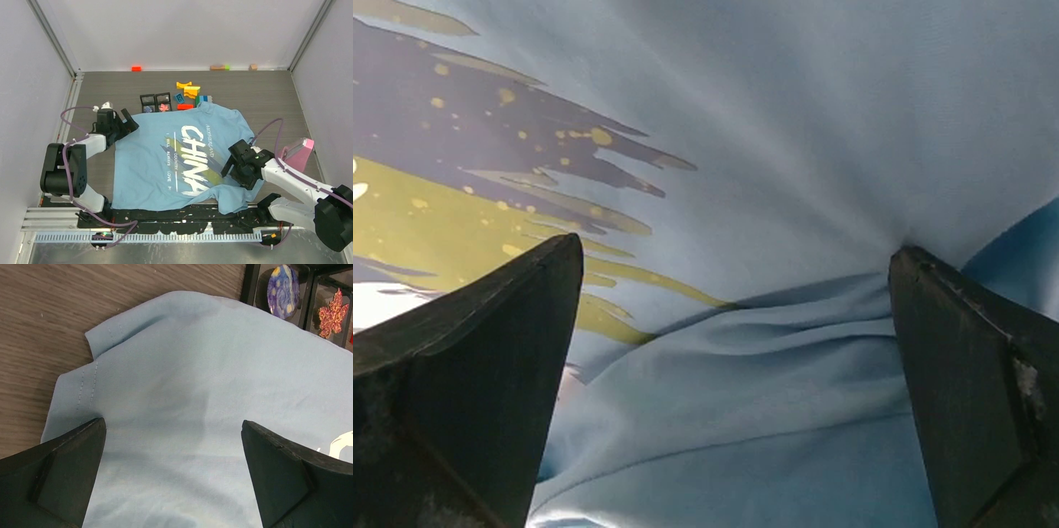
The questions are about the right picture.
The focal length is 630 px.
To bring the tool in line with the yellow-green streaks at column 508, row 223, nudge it left.
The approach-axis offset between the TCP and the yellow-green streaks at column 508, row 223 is 16 mm.
